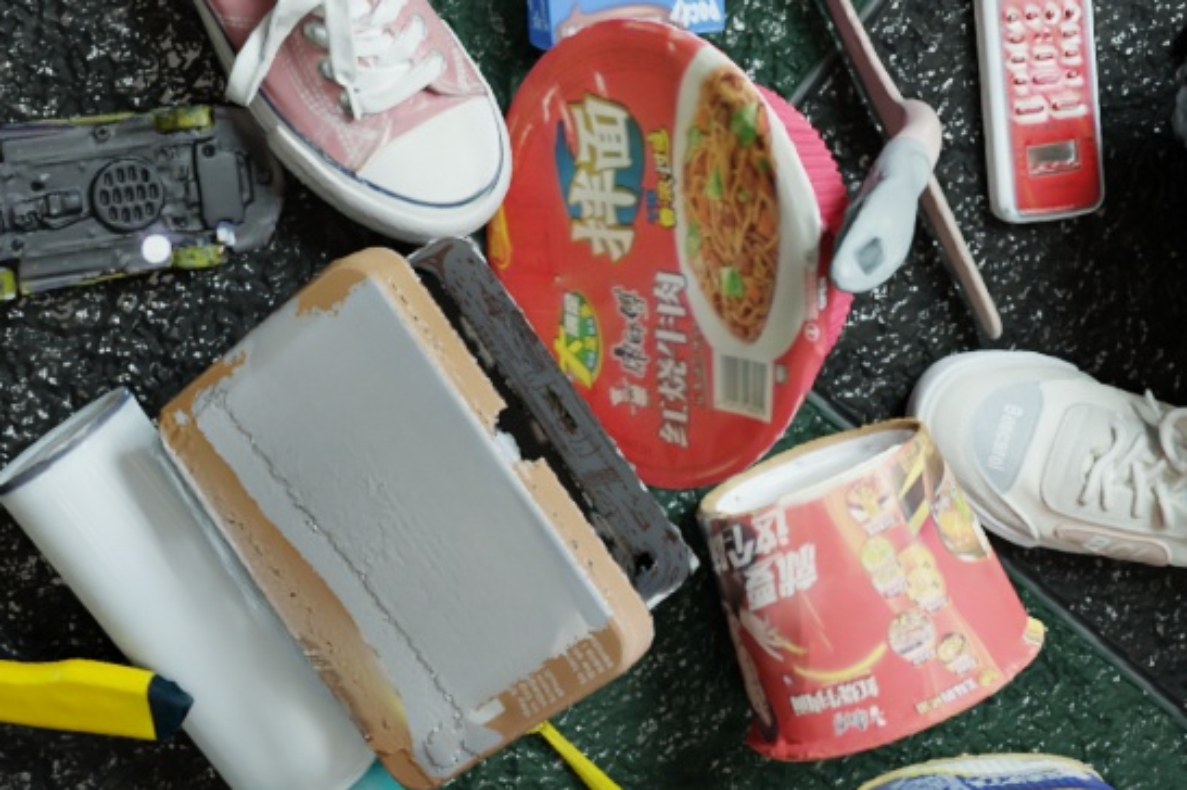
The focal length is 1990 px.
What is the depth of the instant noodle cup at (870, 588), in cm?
86.8
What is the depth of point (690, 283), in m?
0.788
